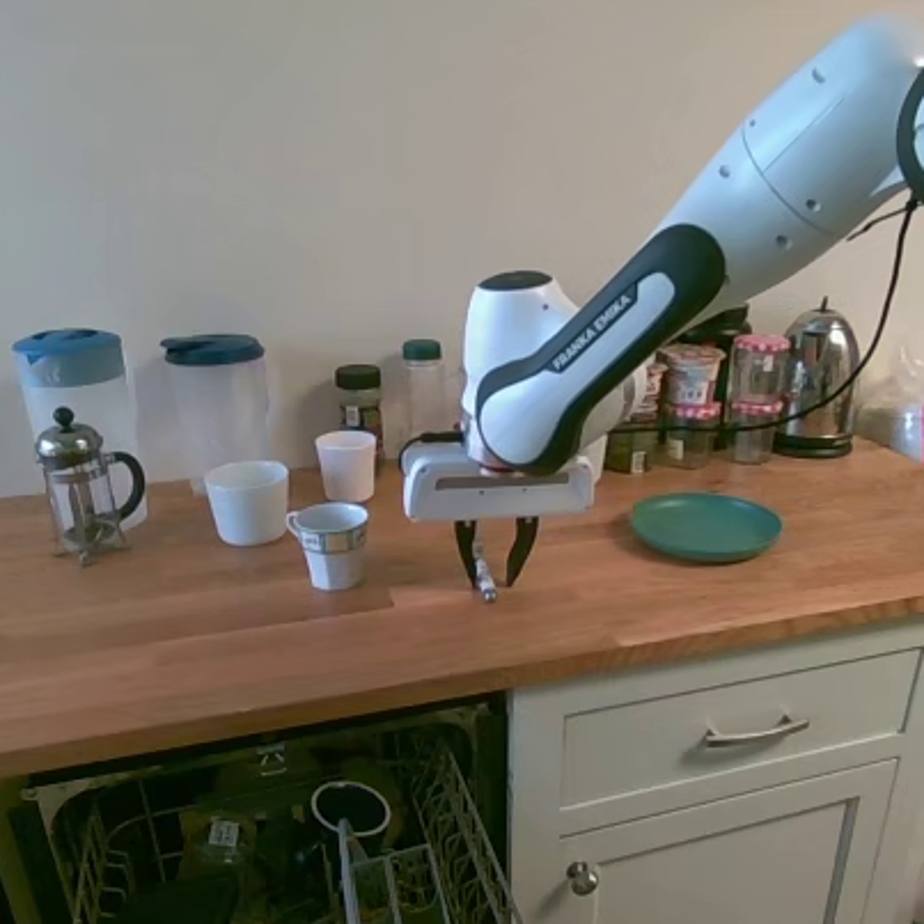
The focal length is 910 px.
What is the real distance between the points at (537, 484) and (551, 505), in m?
0.030
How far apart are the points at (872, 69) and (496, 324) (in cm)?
35.6
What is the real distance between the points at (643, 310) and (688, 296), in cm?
3.5
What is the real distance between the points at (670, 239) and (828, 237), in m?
0.108
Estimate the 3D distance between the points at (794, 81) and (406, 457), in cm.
47.5
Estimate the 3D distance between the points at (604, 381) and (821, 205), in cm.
18.8
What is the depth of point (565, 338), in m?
0.692
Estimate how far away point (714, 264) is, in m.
0.624
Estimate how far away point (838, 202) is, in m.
0.595
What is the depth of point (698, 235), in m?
0.625
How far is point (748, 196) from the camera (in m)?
0.614
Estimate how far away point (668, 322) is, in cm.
64.9
